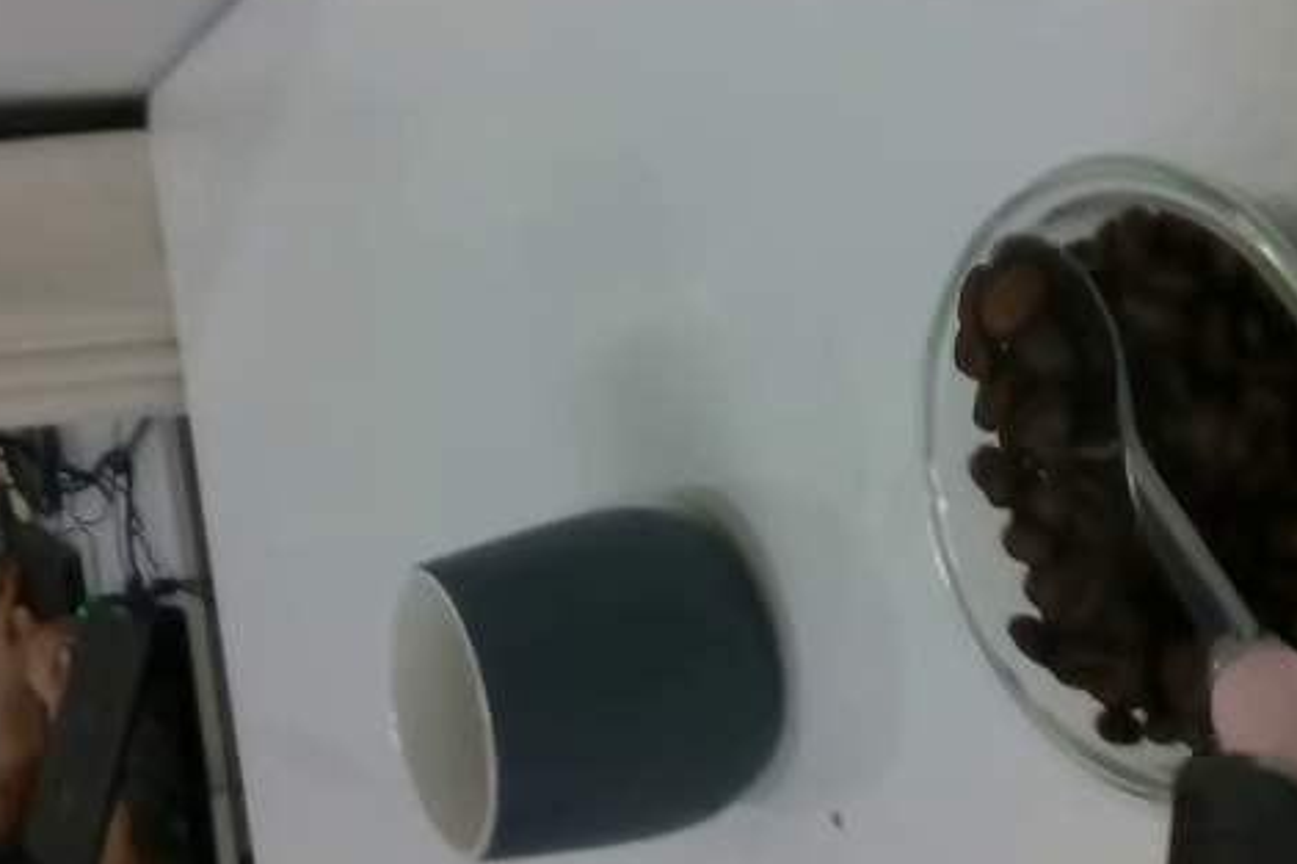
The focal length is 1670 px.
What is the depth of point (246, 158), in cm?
82.3
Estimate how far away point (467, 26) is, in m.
0.58
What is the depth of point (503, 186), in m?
0.57
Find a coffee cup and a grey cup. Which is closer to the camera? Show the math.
Coffee cup: at (1204, 473), depth ≈ 22.9 cm
Grey cup: at (597, 680), depth ≈ 42.8 cm
Compare the depths: 22.9 < 42.8
Answer: coffee cup
